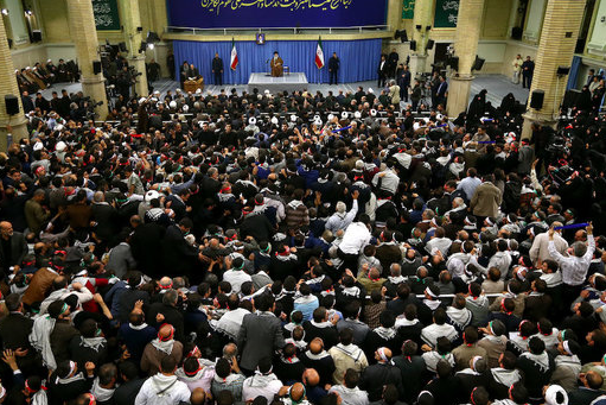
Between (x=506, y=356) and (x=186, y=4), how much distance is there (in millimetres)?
21099

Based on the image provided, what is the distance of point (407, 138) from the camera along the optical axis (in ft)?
30.1

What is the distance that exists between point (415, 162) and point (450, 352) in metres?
4.67

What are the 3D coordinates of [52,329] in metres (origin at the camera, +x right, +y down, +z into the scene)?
(-2.12, 1.08, 3.91)

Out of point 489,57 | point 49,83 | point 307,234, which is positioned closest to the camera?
point 307,234

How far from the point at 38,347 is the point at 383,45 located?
20493mm

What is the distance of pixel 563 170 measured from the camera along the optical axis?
8770mm

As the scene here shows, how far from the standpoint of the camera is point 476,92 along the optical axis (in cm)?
1909

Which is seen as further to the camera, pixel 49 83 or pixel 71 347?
pixel 49 83

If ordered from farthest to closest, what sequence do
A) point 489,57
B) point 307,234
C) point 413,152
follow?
point 489,57 > point 413,152 > point 307,234

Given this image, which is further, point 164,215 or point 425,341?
point 164,215

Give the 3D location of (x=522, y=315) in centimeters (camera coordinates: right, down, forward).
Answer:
(212, 109, 463)

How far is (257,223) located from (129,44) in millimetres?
13528

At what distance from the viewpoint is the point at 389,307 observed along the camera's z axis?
14.9 feet

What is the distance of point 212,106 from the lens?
493 inches

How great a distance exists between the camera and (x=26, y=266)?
5.47 metres

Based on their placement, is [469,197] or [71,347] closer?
[71,347]

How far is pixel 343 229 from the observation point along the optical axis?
20.0ft

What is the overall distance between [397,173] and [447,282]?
3.43 m

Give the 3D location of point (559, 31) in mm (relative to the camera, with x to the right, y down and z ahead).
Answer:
(5221, -3480, 9960)

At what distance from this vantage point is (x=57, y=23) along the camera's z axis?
70.3ft

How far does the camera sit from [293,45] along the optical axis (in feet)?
65.0

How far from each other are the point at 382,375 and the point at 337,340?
535mm
